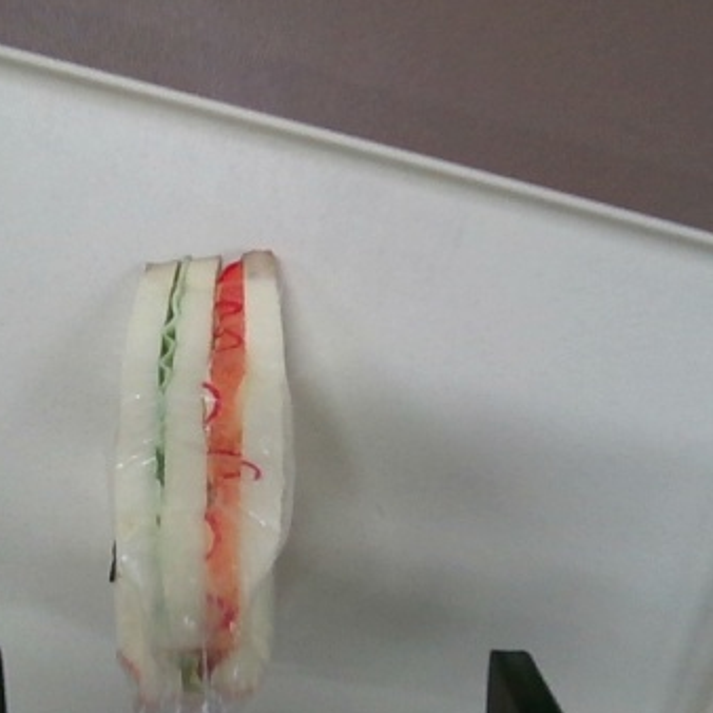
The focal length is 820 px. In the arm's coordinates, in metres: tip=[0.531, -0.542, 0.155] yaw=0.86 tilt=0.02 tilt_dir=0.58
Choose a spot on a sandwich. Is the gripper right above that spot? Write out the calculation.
Sandwich: at (203, 479)
Spot straight below the gripper: (264, 553)
Offset right in the picture ≈ -0.018 m
Offset up in the picture ≈ 0.018 m
Picture right, in the arm's axes = (cos(yaw), sin(yaw)) = (cos(0.86), sin(0.86)) = (0.652, 0.758)
Picture up, in the arm's axes = (-sin(yaw), cos(yaw)) = (-0.758, 0.652)
Move = offset right · picture right + offset up · picture up = -0.018 · (0.652, 0.758) + 0.018 · (-0.758, 0.652) = (-0.025, -0.002) m
New position = tip + move = (0.531, -0.542) + (-0.025, -0.002) = (0.506, -0.544) m
Length of the move = √((-0.025)² + (-0.002)²) = 0.025 m
Lined up (within 0.02 m)? 0.025 ≥ 0.02, so no
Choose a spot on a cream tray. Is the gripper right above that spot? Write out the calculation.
Cream tray: at (519, 431)
Spot straight below the gripper: (264, 553)
Offset right in the picture ≈ 0.092 m
Offset up in the picture ≈ 0.014 m
Picture right, in the arm's axes = (cos(yaw), sin(yaw)) = (cos(0.86), sin(0.86)) = (0.652, 0.758)
Picture up, in the arm's axes = (-sin(yaw), cos(yaw)) = (-0.758, 0.652)
Move = offset right · picture right + offset up · picture up = 0.092 · (0.652, 0.758) + 0.014 · (-0.758, 0.652) = (0.049, 0.079) m
New position = tip + move = (0.531, -0.542) + (0.049, 0.079) = (0.580, -0.463) m
Length of the move = √(0.049² + 0.079²) = 0.093 m
Lined up (within 0.02 m)? 0.093 ≥ 0.02, so no
